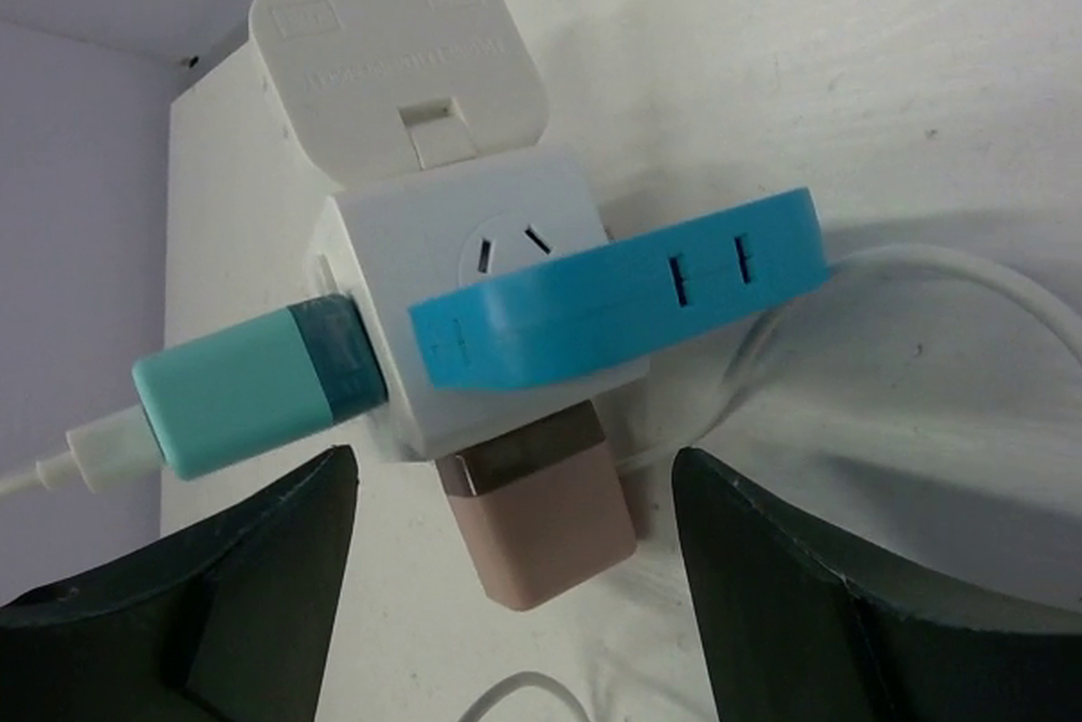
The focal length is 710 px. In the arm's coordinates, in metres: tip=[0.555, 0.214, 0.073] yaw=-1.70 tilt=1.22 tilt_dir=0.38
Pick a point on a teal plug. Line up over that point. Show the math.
Teal plug: at (231, 395)
Going straight down, the gripper lands at: (687, 460)
Offset right in the image ≈ -0.025 m
Offset up in the image ≈ 0.014 m
Image right, in the arm's axes = (cos(yaw), sin(yaw)) = (cos(-1.70), sin(-1.70)) = (-0.129, -0.992)
Image up, in the arm's axes = (-sin(yaw), cos(yaw)) = (0.992, -0.129)
Move = offset right × image right + offset up × image up = -0.025 × (-0.129, -0.992) + 0.014 × (0.992, -0.129) = (0.017, 0.023) m
Target = tip + move = (0.555, 0.214) + (0.017, 0.023) = (0.572, 0.237) m
Length of the move = √(0.017² + 0.023²) = 0.029 m
Lined up already (within 0.02 m)? 0.029 ≥ 0.02, so no
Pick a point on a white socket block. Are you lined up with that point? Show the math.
White socket block: at (400, 242)
Going straight down, the gripper lands at: (687, 460)
Offset right in the image ≈ -0.004 m
Offset up in the image ≈ 0.045 m
Image right, in the arm's axes = (cos(yaw), sin(yaw)) = (cos(-1.70), sin(-1.70)) = (-0.129, -0.992)
Image up, in the arm's axes = (-sin(yaw), cos(yaw)) = (0.992, -0.129)
Move = offset right × image right + offset up × image up = -0.004 × (-0.129, -0.992) + 0.045 × (0.992, -0.129) = (0.045, -0.002) m
Target = tip + move = (0.555, 0.214) + (0.045, -0.002) = (0.600, 0.212) m
Length of the move = √(0.045² + (-0.002)²) = 0.045 m
Lined up (within 0.02 m)? 0.045 ≥ 0.02, so no
